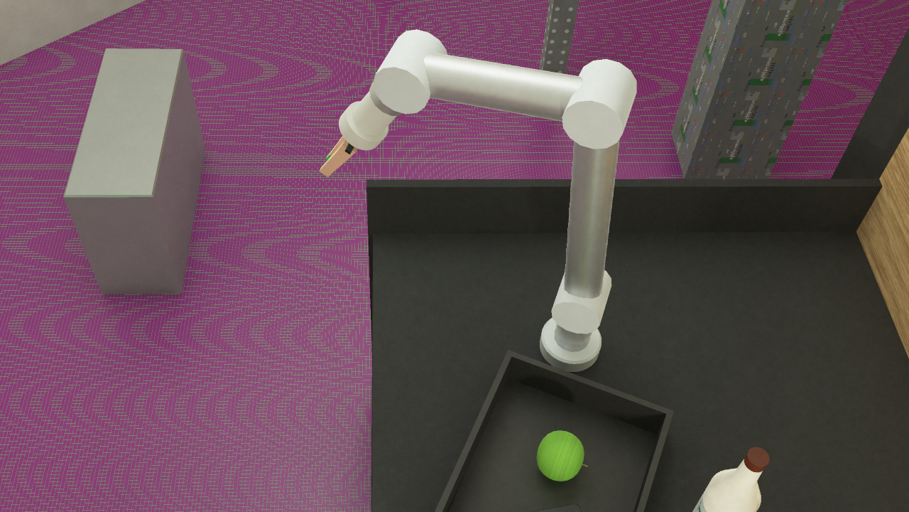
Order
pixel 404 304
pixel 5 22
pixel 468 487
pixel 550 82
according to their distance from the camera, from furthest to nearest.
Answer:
1. pixel 5 22
2. pixel 404 304
3. pixel 468 487
4. pixel 550 82

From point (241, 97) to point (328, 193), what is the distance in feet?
1.685

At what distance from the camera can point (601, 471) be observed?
62.93 inches

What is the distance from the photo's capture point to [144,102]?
8.052ft

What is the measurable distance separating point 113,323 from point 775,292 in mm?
1656

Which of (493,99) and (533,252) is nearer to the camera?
(493,99)

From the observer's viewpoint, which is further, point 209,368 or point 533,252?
point 209,368

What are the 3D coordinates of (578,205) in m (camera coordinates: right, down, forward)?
(0.188, -0.076, 1.430)

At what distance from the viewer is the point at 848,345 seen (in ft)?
5.878

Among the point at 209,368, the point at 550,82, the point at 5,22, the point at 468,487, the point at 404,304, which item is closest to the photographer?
the point at 550,82

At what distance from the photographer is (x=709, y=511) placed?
1.397 metres

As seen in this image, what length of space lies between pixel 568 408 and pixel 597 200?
0.439 meters

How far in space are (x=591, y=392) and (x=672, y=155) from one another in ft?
5.035

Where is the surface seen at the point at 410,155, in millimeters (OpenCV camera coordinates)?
(-138, -312, 2933)

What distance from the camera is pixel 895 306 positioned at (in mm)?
1827

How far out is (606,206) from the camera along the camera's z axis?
1.428 meters

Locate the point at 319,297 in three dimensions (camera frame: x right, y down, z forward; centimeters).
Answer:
(-36.7, 11.3, 257.4)

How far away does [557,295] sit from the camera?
5.325 feet

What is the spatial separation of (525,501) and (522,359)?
24.2 cm

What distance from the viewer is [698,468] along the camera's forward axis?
1.615 m

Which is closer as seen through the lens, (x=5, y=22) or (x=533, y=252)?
(x=533, y=252)

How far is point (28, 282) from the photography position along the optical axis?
255.7 cm

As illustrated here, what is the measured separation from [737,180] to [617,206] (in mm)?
239
